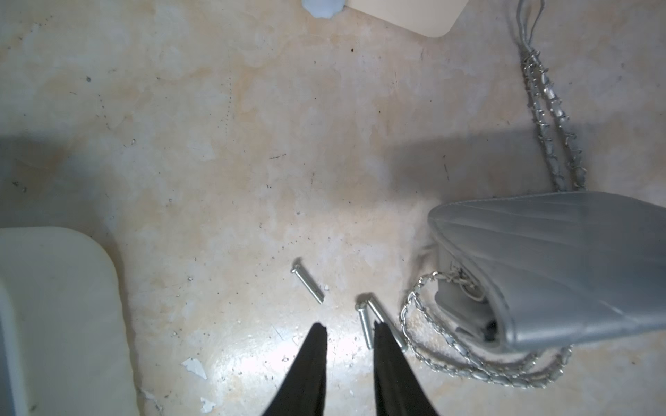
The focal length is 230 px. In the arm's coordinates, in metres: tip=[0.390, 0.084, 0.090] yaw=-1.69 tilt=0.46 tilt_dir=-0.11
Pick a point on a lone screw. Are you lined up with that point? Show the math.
Lone screw: at (308, 284)
Spot straight below the gripper: (339, 277)
Offset right in the image ≈ -0.023 m
Offset up in the image ≈ -0.005 m
Image right, in the arm's axes = (cos(yaw), sin(yaw)) = (cos(-1.69), sin(-1.69)) = (-0.119, -0.993)
Image up, in the arm's axes = (-sin(yaw), cos(yaw)) = (0.993, -0.119)
Move = offset right × image right + offset up × image up = -0.023 × (-0.119, -0.993) + (-0.005) × (0.993, -0.119) = (-0.002, 0.023) m
Target = tip + move = (0.390, 0.084) + (-0.002, 0.023) = (0.388, 0.107) m
Length of the move = √((-0.002)² + 0.023²) = 0.023 m
Lined up (within 0.02 m)? 0.023 ≥ 0.02, so no
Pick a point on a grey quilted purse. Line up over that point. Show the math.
Grey quilted purse: at (559, 266)
Spot straight below the gripper: (339, 277)
Offset right in the image ≈ 0.087 m
Offset up in the image ≈ 0.028 m
Image right, in the arm's axes = (cos(yaw), sin(yaw)) = (cos(-1.69), sin(-1.69)) = (-0.119, -0.993)
Image up, in the arm's axes = (-sin(yaw), cos(yaw)) = (0.993, -0.119)
Move = offset right × image right + offset up × image up = 0.087 × (-0.119, -0.993) + 0.028 × (0.993, -0.119) = (0.017, -0.090) m
Target = tip + move = (0.390, 0.084) + (0.017, -0.090) = (0.407, -0.006) m
Length of the move = √(0.017² + (-0.090)²) = 0.092 m
Lined up before the move (within 0.02 m)? 0.092 ≥ 0.02, so no
